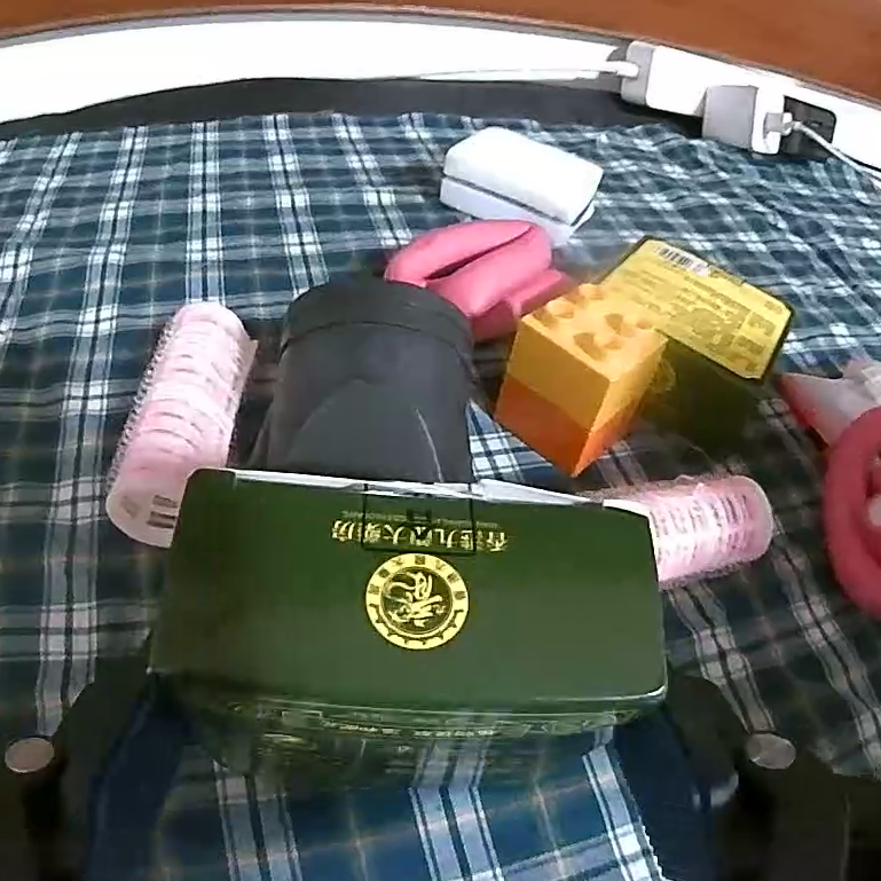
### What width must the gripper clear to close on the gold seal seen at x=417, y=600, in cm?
1.3 cm.

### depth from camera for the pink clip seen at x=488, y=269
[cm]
22.0 cm.

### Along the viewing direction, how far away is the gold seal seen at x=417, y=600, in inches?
3.4 in.

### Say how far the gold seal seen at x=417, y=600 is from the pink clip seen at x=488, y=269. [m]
0.153 m.

